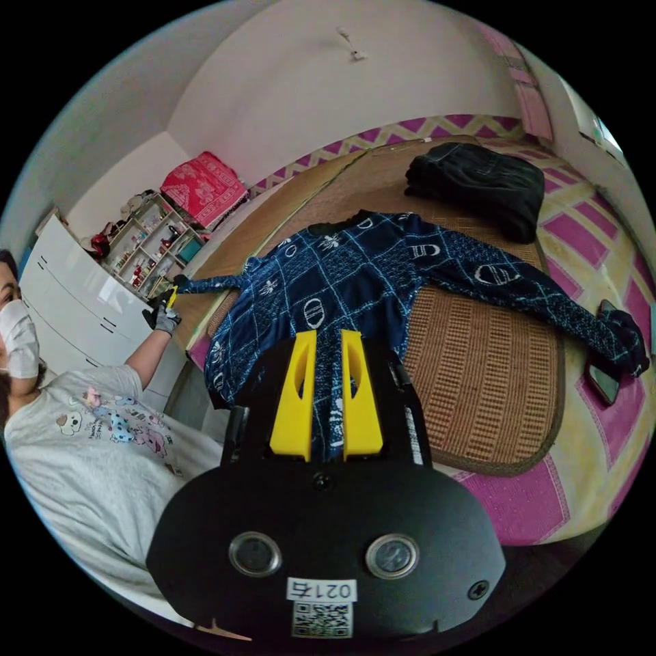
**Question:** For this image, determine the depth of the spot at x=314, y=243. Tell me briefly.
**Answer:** In this image, the depth of the spot at x=314, y=243 is roughly 58.9 cm.

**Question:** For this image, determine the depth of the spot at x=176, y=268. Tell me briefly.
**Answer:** In this image, the depth of the spot at x=176, y=268 is roughly 219.8 cm.

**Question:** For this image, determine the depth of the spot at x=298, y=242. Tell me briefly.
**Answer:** In this image, the depth of the spot at x=298, y=242 is roughly 64.2 cm.

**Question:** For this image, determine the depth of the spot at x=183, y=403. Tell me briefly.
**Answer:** In this image, the depth of the spot at x=183, y=403 is roughly 203.2 cm.

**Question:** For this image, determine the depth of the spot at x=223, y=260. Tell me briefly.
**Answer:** In this image, the depth of the spot at x=223, y=260 is roughly 108.1 cm.

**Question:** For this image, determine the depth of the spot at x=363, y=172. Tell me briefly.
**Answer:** In this image, the depth of the spot at x=363, y=172 is roughly 87.3 cm.

